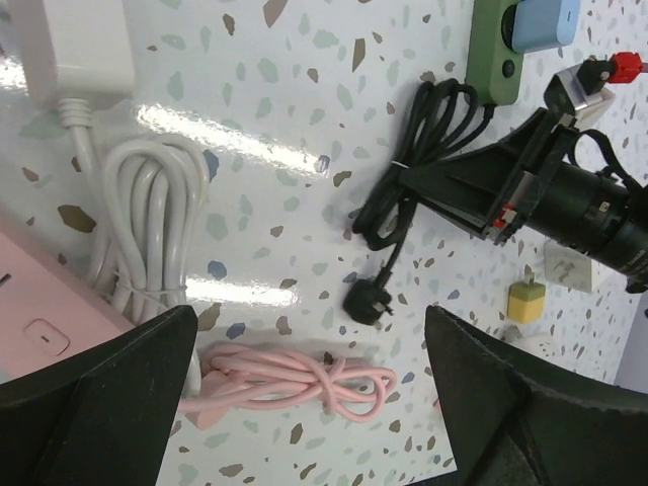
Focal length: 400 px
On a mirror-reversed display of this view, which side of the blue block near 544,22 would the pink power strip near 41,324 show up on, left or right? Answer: right
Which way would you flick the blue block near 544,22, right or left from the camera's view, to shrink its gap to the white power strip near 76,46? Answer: left
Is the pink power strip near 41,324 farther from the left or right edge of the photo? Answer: right
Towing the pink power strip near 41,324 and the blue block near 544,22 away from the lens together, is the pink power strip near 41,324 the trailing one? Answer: yes
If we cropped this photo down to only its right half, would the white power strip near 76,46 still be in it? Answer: no
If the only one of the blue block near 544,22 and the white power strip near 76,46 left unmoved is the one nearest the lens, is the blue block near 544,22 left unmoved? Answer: no
